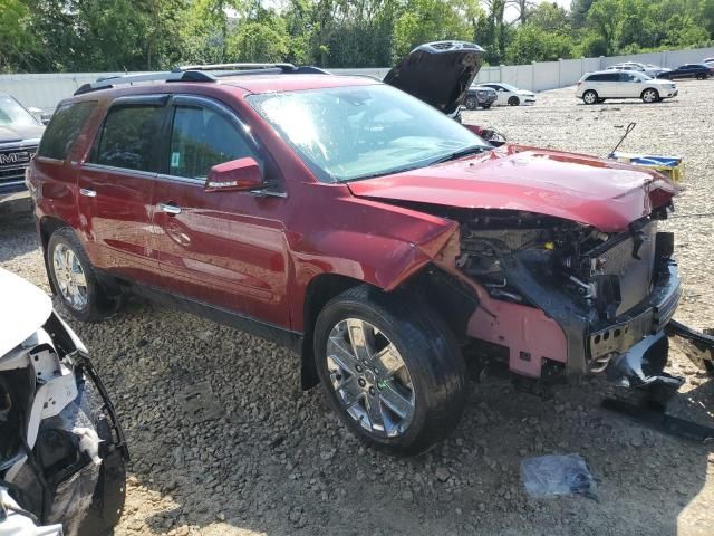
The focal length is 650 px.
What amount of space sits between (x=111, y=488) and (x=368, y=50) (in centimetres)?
4741

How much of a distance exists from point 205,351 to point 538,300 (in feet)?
8.60

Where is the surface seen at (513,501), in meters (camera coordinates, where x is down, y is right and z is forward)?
(1.06, 0.71, 2.95)

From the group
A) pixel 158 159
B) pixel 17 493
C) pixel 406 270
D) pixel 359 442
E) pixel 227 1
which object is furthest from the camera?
pixel 227 1

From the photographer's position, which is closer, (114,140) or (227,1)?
(114,140)

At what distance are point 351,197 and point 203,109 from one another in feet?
4.20

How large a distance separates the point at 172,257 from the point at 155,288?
44 centimetres

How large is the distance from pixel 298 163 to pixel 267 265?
0.57 m

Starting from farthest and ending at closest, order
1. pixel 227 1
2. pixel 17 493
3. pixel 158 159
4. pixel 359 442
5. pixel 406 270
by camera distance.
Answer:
pixel 227 1
pixel 158 159
pixel 359 442
pixel 406 270
pixel 17 493

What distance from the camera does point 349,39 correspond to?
46.0 meters

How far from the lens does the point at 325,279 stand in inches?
130

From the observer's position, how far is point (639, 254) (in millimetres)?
3400

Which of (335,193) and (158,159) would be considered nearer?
(335,193)

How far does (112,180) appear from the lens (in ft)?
14.4

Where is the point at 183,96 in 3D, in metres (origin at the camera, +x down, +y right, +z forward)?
(-1.05, -1.06, 3.99)

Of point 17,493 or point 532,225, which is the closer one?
point 17,493

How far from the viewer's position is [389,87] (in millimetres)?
4566

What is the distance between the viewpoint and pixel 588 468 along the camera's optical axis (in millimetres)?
3145

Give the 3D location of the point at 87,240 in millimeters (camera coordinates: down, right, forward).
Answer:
(-203, -2001, 4832)

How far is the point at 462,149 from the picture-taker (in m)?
3.95

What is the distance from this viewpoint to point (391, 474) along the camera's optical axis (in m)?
3.21

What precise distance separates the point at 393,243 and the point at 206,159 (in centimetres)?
152

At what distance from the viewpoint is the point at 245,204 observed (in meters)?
3.51
